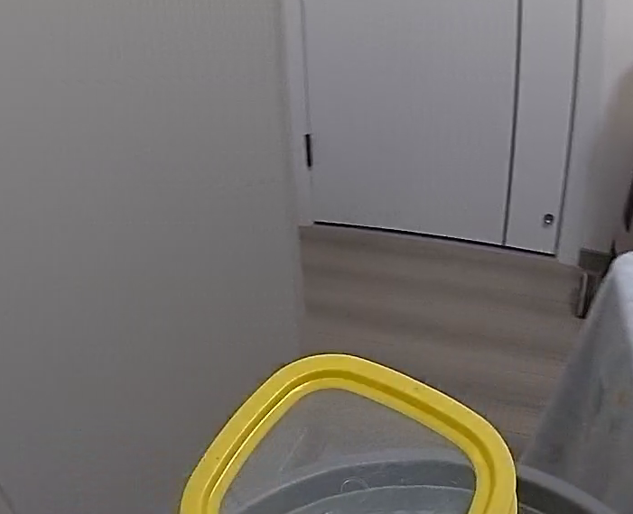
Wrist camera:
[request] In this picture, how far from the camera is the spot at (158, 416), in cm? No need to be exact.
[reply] Close to 52 cm.
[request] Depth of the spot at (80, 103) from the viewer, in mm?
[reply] 389 mm from the camera.
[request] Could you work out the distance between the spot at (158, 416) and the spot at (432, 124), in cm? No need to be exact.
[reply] My estimate is 127 cm.
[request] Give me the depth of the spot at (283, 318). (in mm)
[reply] Maybe 768 mm.
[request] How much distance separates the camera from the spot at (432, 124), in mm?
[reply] Approximately 1561 mm.
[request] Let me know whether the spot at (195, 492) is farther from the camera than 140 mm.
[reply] no
